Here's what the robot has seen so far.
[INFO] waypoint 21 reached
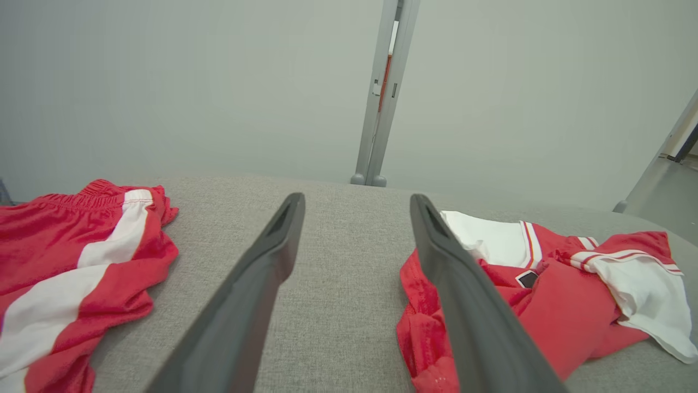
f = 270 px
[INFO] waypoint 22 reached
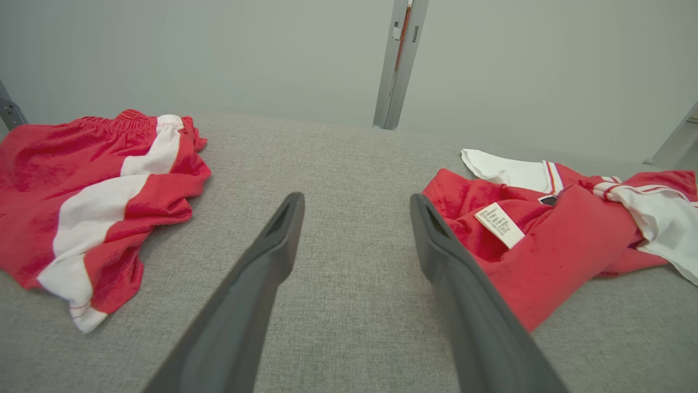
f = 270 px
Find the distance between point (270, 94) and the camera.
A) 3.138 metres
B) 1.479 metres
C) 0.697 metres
C
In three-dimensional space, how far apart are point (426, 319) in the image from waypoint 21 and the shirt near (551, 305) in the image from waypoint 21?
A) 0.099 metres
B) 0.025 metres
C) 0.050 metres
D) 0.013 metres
A
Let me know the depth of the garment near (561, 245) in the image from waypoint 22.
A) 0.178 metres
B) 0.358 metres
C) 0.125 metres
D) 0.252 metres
A
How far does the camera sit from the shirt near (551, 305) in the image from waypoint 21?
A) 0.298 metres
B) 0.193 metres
B
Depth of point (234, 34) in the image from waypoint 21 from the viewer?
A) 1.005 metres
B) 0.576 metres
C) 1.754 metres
B
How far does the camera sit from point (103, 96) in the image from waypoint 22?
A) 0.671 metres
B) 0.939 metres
A
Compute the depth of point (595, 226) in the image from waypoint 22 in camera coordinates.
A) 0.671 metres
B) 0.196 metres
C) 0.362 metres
B
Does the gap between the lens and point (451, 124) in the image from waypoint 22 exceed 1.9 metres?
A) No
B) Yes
A
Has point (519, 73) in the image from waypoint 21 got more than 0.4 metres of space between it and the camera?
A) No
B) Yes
B
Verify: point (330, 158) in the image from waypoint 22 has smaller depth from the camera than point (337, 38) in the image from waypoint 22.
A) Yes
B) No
A
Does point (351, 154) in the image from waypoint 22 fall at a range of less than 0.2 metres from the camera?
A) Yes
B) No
B
